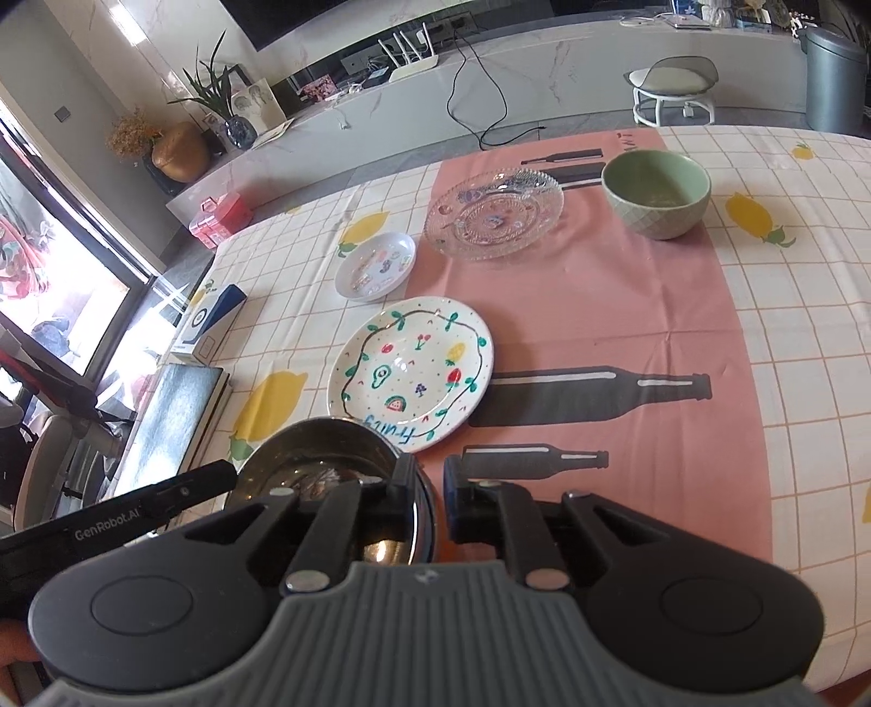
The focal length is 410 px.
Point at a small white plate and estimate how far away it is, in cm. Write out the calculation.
Position in the image: (379, 264)
Opposite edges: (338, 293), (414, 241)
Size in pixels = √((414 − 338)² + (293 − 241)²) = 92 px
Actual size ≈ 9.9 cm
Depth = focal length × actual size / size in pixels = 410 × 9.9 / 92 = 44.1 cm
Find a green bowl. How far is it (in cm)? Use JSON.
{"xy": [657, 192], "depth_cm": 31.5}
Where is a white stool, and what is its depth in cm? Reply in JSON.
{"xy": [675, 79], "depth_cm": 77.9}
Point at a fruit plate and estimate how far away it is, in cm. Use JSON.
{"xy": [415, 369], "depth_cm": 33.5}
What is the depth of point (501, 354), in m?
0.316
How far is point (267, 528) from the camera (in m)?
0.071
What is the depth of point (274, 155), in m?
1.587
